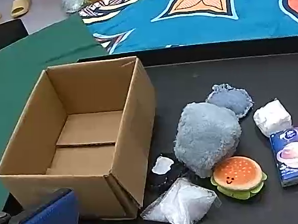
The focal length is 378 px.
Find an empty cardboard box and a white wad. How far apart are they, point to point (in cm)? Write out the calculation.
Empty cardboard box: at (80, 136), depth ≈ 53.9 cm
White wad: at (271, 115), depth ≈ 47.3 cm
Difference in the image plane ≈ 26.9 cm
Depth difference = 53.9 − 47.3 = 6.6 cm
Distance = √(difference in the image plane² + depth difference²) = √(26.9² + 6.6²) = 27.7 cm
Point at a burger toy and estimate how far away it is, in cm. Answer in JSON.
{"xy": [237, 175], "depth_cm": 41.7}
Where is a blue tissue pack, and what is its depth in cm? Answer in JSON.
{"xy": [297, 154], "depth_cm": 43.0}
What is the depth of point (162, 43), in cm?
70.1
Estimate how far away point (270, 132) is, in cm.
46.7
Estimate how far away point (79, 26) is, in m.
0.825
